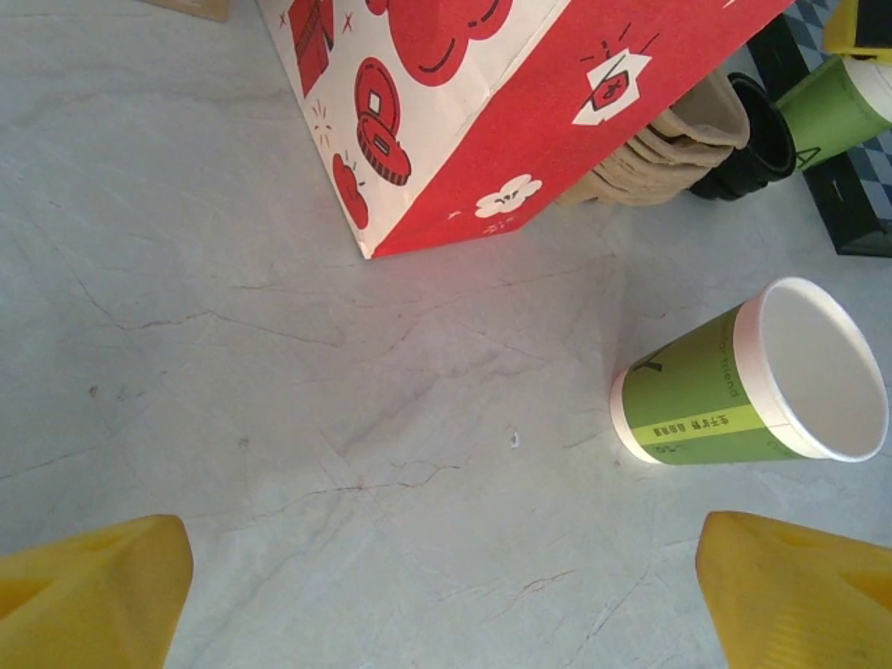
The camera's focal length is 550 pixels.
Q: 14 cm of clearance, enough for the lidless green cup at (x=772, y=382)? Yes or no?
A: yes
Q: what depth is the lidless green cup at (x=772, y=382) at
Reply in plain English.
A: Close to 22.6 cm.
